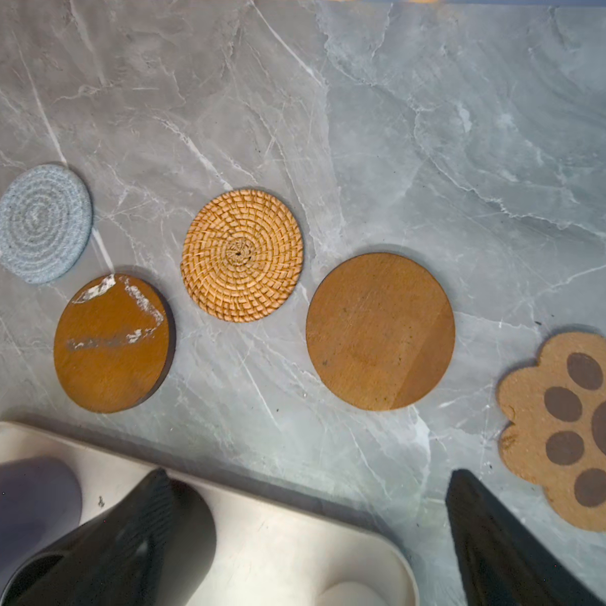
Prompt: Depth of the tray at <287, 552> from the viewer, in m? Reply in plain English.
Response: The depth of the tray at <287, 552> is 0.251 m.

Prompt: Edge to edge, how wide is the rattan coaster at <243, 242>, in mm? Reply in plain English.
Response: In reality, the rattan coaster at <243, 242> is 105 mm wide.

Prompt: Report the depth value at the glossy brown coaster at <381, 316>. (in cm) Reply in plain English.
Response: The range from the camera to the glossy brown coaster at <381, 316> is 25.5 cm.

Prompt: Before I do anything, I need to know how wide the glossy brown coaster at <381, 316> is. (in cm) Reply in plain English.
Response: A grasp on the glossy brown coaster at <381, 316> requires a jaw opening of about 10.9 cm.

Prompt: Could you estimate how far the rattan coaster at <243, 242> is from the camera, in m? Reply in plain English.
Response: Looking through the camera, the rattan coaster at <243, 242> is about 0.287 m away.

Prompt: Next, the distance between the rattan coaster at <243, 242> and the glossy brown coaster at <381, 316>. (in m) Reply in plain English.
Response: The rattan coaster at <243, 242> and the glossy brown coaster at <381, 316> are 0.128 m apart.

